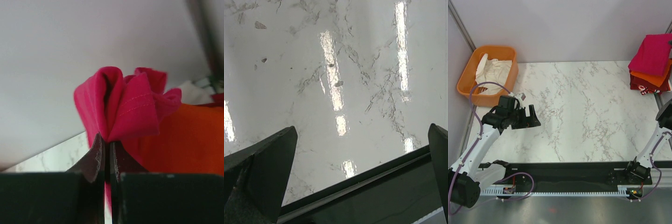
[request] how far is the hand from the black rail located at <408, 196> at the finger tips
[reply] 29.0 cm
